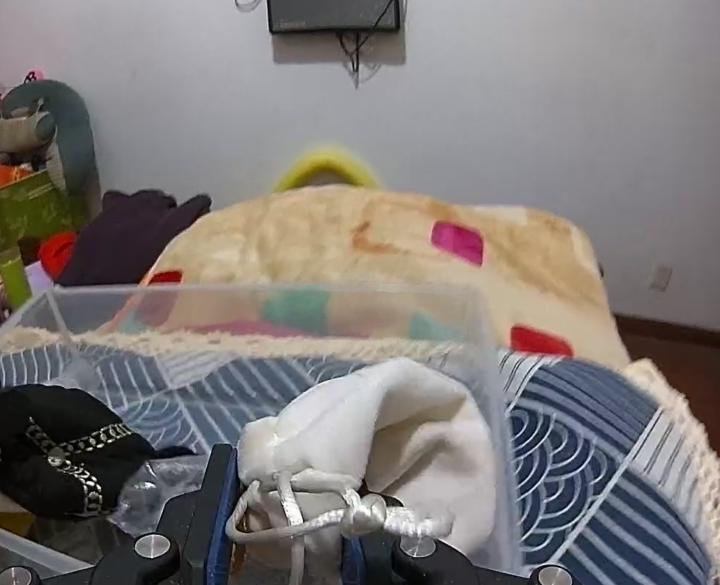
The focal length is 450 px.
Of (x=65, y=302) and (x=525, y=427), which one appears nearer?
(x=525, y=427)

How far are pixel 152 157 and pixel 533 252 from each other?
1.38 m

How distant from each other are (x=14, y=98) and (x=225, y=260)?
150.6 cm

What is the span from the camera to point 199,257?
2.132ft

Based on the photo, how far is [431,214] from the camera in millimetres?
742

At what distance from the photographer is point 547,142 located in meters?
1.35

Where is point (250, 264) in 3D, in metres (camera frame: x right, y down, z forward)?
(-0.156, -0.041, 0.642)

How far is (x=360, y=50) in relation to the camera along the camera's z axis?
1291 millimetres

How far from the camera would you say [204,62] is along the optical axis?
134.3 centimetres

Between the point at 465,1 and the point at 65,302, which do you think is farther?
the point at 465,1

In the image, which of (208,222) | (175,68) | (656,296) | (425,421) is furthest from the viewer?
(656,296)

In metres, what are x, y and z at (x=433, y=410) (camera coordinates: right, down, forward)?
(0.019, 0.029, 0.112)

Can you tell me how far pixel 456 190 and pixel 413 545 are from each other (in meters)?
1.48

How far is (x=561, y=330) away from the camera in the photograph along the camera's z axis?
0.54 metres

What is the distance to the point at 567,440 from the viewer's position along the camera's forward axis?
0.628 ft

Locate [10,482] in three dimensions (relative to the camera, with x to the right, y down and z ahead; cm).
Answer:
(-12.0, 6.4, 11.4)

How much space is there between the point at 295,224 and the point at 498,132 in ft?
3.13

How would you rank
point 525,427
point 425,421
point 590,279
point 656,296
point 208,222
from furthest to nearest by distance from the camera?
point 656,296, point 208,222, point 590,279, point 525,427, point 425,421

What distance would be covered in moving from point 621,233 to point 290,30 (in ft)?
4.20

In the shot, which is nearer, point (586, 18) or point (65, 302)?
point (65, 302)

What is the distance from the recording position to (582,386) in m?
0.23

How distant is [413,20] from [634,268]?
3.740ft

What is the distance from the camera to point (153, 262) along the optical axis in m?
0.69
